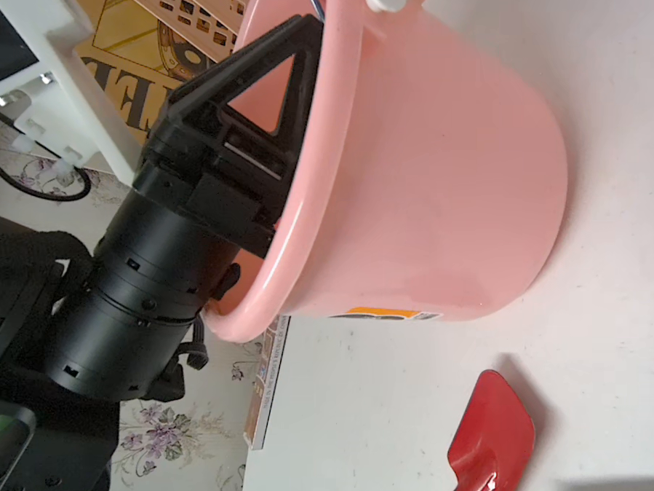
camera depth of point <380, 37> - 21.7 cm
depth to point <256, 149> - 25.3 cm
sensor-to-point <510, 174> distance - 25.7 cm
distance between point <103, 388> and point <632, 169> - 30.3 cm
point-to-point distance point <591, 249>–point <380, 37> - 16.9 cm
